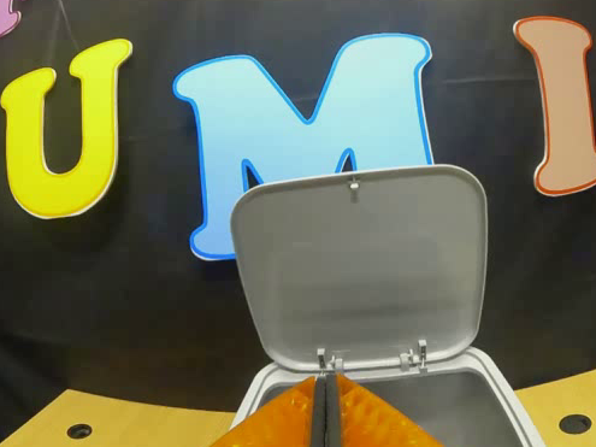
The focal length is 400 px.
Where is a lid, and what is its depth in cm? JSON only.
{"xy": [361, 241], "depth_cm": 27.9}
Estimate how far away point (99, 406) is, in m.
0.70
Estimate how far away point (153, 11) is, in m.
0.47
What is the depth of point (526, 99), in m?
0.45
